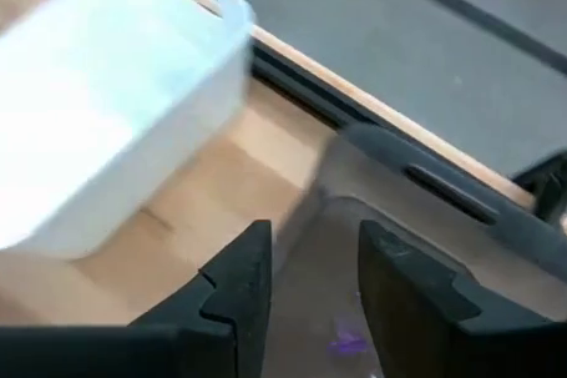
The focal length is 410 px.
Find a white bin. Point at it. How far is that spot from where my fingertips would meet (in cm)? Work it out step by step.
Where the fingertips would meet: at (324, 245), depth ≈ 10.9 cm
White bin: at (41, 137), depth ≈ 28.9 cm
Ahead = object depth - fingertip depth = 28.9 - 10.9 = 18.0 cm
Right of the fingertips ≈ -18.6 cm
Down from the fingertips ≈ -4.6 cm
Total distance = sqrt(ahead^2 + right^2 + down^2) = sqrt(18.0^2 + (-18.6)^2 + (-4.6)^2) = 26.3 cm
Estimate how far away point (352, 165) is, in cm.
28.9
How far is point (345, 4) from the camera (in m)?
1.434
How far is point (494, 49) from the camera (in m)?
1.378
